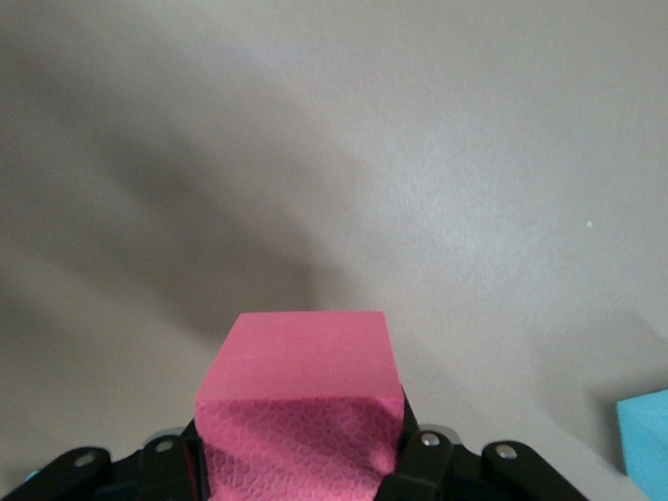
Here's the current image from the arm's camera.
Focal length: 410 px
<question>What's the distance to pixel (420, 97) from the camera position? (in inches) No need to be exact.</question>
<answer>9 inches</answer>
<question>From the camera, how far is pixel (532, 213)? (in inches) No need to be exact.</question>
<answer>9 inches</answer>
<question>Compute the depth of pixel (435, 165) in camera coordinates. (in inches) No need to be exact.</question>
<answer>9 inches</answer>
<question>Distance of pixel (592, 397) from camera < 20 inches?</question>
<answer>yes</answer>
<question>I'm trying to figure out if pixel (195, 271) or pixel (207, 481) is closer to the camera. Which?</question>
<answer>pixel (207, 481)</answer>
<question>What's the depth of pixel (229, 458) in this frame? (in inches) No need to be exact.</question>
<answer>4 inches</answer>
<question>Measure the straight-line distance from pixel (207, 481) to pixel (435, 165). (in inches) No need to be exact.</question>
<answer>7 inches</answer>
